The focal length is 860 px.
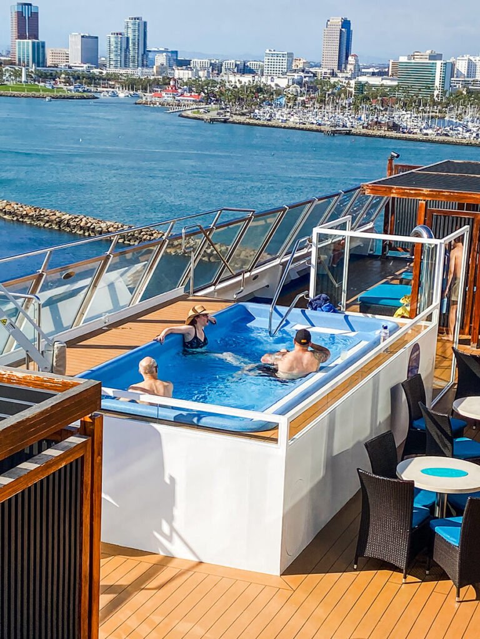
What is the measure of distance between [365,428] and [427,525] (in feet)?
4.73

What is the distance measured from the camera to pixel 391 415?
783 centimetres

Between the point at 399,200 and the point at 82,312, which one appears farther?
the point at 399,200

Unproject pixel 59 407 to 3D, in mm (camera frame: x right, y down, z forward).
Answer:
(-686, 333, 3264)

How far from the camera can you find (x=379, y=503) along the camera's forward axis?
558cm

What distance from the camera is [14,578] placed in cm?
321

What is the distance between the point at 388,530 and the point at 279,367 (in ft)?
11.5

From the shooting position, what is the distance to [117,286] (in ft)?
32.0

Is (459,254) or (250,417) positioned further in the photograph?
(459,254)

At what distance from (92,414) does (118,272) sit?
245 inches

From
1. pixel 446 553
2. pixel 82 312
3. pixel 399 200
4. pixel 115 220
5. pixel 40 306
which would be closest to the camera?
pixel 446 553

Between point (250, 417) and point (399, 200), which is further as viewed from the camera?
point (399, 200)

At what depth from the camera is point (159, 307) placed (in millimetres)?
10508

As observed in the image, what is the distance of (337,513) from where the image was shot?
6.56m

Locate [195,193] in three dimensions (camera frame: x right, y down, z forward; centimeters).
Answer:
(-300, -858, 5866)

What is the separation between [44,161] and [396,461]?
2688 inches

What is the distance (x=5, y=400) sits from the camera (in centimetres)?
344

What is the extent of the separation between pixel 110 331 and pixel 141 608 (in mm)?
4584

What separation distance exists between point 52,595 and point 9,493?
0.61 metres

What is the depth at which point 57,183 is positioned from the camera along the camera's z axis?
59.8m

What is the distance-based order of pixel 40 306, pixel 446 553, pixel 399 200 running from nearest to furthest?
pixel 446 553, pixel 40 306, pixel 399 200

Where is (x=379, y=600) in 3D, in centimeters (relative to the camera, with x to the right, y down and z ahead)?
(87, 176, 538)

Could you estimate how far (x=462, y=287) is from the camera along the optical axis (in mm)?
10328
